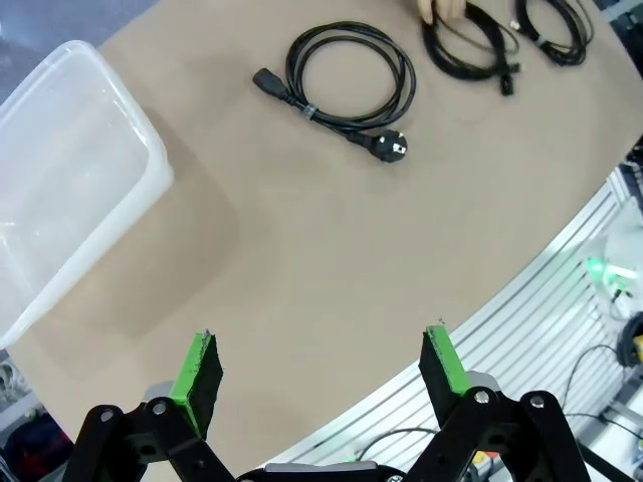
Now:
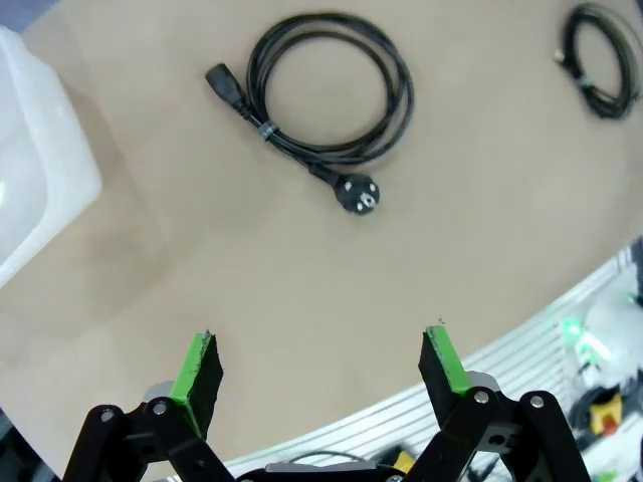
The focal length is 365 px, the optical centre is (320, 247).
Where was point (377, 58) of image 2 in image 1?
[380, 50]
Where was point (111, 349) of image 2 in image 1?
[190, 330]
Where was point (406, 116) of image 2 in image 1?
[412, 86]
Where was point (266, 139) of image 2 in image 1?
[311, 117]
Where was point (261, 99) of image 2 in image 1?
[300, 89]
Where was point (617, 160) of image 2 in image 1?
[585, 96]
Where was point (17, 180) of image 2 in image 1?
[87, 186]
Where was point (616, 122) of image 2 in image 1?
[575, 67]
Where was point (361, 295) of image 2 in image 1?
[409, 234]
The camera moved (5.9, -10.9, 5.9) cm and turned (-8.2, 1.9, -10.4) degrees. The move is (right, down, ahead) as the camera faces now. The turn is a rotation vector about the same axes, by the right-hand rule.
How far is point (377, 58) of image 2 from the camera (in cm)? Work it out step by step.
Same point in image 1: (380, 50)
Lens distortion: too large to triangulate
Depth by eye ≈ 32.1 cm
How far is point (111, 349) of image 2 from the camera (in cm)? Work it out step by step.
Same point in image 1: (190, 330)
Lens distortion: too large to triangulate
Depth by eye ≈ 36.0 cm
